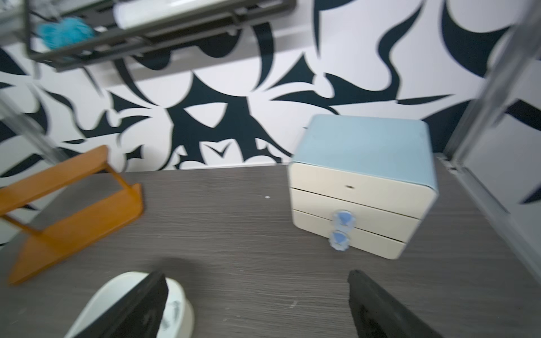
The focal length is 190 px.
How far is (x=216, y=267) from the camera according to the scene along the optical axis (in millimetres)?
355

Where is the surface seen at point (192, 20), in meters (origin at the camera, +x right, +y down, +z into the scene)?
(-0.102, -0.197, 0.269)

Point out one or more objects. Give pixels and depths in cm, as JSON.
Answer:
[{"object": "storage box", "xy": [181, 295], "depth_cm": 26.8}, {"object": "cream mini drawer cabinet", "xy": [363, 140], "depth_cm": 28.3}]

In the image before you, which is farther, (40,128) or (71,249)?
(40,128)

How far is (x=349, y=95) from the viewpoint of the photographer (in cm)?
42.3

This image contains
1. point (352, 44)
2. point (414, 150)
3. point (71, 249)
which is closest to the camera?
point (414, 150)

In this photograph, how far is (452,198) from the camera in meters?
0.371

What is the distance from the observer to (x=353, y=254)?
33.0 centimetres

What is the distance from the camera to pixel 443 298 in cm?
26.7

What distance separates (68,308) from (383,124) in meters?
0.630

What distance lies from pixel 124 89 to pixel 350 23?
21.27 inches

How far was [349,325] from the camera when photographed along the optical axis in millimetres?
265

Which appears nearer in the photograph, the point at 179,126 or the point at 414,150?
the point at 414,150

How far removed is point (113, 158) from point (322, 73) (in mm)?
695

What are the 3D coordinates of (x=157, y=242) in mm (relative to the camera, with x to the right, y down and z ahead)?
(-234, 148, 416)

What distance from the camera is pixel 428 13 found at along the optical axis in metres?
0.323

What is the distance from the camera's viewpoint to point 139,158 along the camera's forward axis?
62.5cm

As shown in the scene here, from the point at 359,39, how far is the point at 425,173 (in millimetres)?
273
